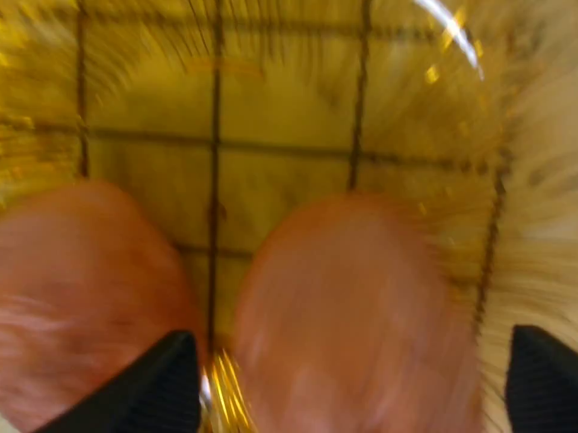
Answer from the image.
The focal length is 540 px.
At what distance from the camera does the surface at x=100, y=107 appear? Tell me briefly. About 19.3 centimetres from the camera.
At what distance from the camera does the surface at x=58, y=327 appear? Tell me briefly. About 16.7 centimetres from the camera.
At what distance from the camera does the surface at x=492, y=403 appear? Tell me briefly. About 18.8 centimetres from the camera.
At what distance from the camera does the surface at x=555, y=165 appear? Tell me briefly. About 15.9 centimetres from the camera.
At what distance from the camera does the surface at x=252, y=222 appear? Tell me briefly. About 19.1 centimetres from the camera.
